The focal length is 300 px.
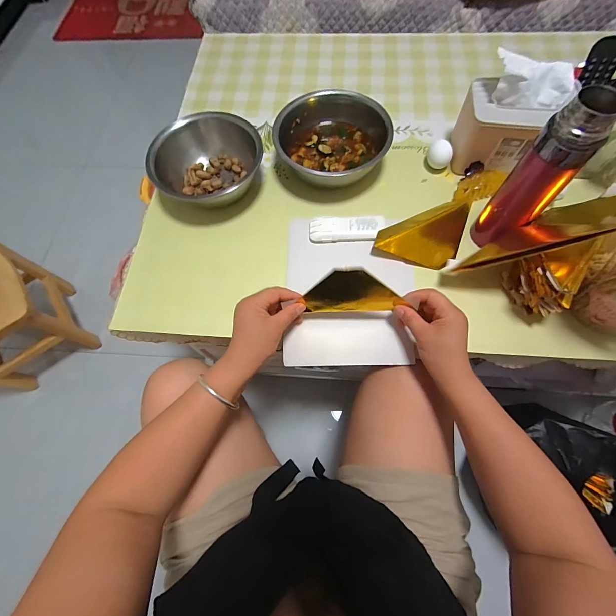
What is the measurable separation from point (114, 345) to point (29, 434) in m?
0.40

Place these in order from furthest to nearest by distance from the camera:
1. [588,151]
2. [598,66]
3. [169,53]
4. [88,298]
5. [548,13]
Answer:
1. [169,53]
2. [88,298]
3. [548,13]
4. [598,66]
5. [588,151]

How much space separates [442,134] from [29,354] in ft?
3.83

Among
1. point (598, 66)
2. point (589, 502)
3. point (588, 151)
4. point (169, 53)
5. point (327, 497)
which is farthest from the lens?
point (169, 53)

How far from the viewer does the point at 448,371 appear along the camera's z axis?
0.36m

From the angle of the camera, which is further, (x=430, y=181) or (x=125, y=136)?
(x=125, y=136)

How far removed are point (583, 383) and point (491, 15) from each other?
1181 millimetres

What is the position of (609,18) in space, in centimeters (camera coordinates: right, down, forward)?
(96.8, -92.2, 97.6)

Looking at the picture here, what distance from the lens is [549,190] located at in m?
0.38

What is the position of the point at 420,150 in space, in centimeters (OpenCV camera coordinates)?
(21.9, -30.1, 58.4)

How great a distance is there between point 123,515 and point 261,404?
0.60 metres

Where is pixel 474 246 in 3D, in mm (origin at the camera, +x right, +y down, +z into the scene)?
(272, -98, 483)

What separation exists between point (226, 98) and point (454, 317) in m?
0.66

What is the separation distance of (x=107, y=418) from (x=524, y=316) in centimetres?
137.1

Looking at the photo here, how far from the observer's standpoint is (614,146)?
49.2cm

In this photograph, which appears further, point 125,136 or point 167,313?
point 125,136

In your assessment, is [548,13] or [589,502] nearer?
[589,502]

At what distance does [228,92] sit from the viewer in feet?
2.22

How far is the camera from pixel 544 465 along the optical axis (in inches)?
11.94

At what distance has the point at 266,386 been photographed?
88.8cm

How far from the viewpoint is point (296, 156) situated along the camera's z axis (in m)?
0.57

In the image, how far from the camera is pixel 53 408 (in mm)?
1013

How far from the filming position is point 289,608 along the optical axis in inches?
9.10
